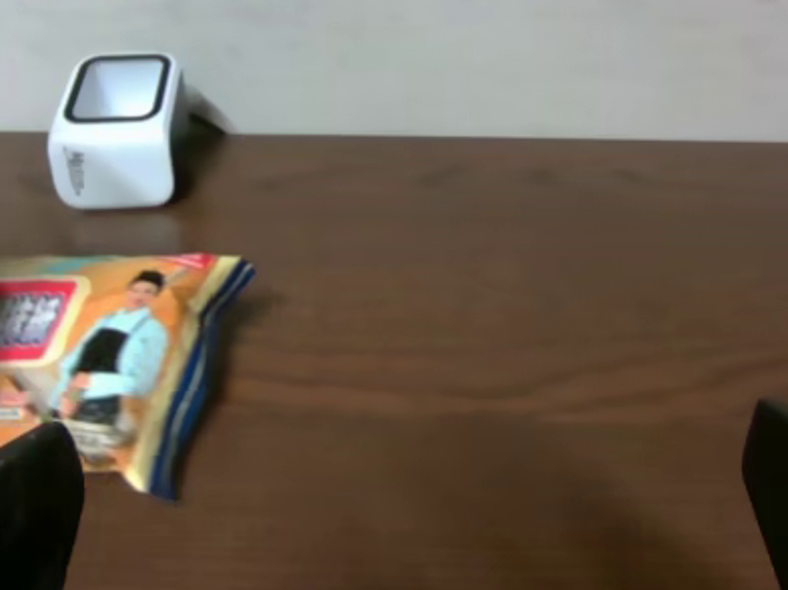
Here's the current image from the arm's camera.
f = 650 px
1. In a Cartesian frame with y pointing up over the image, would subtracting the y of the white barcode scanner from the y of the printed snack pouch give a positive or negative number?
Negative.
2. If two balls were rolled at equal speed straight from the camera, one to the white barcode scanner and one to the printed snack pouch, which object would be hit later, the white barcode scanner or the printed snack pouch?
The white barcode scanner.
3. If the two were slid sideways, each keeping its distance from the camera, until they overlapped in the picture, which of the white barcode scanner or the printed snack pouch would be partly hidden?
The white barcode scanner.
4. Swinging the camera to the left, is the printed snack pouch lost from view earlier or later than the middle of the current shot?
Later.
